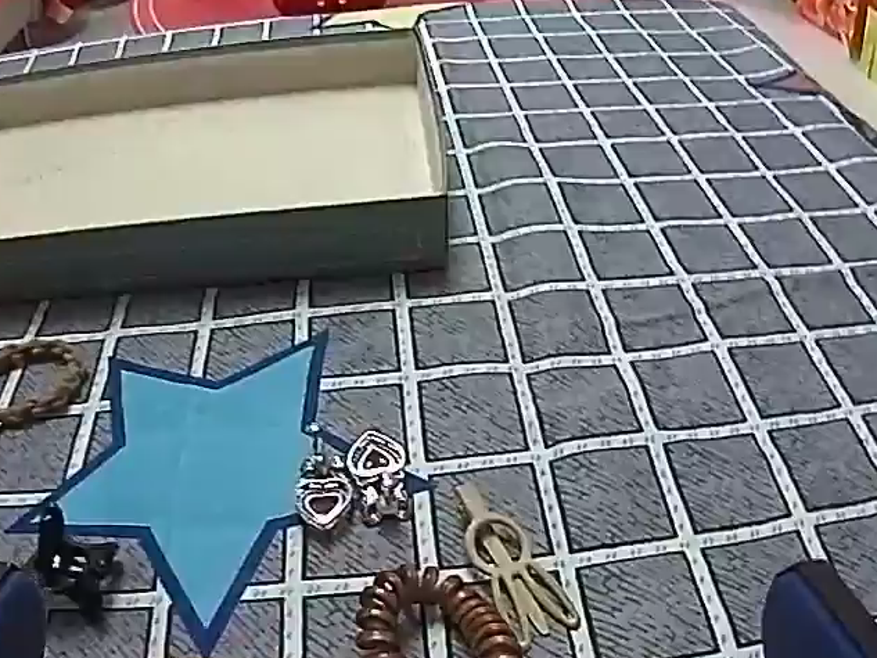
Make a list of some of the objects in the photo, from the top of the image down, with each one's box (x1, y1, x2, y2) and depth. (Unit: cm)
1. silver heart earring: [295, 425, 357, 536]; 26.2 cm
2. silver heart earring: [345, 428, 407, 525]; 27.2 cm

